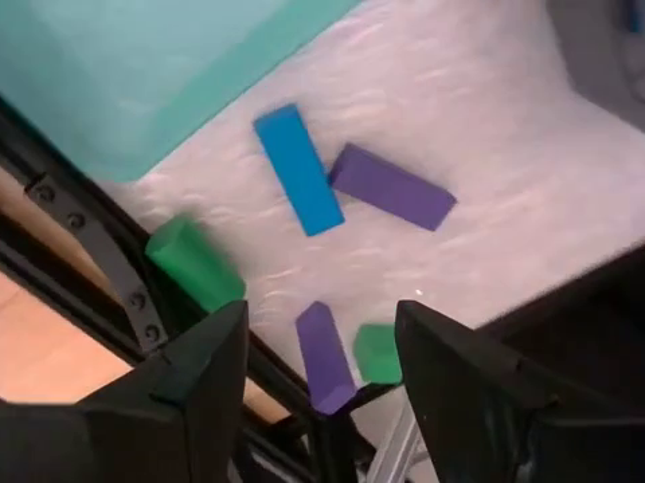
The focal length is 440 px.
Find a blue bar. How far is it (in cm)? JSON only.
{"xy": [297, 169], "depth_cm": 23.9}
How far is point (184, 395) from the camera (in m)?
0.062
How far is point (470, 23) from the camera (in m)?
0.219
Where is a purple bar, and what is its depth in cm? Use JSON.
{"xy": [391, 188], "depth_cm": 25.3}
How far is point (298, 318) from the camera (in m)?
0.318
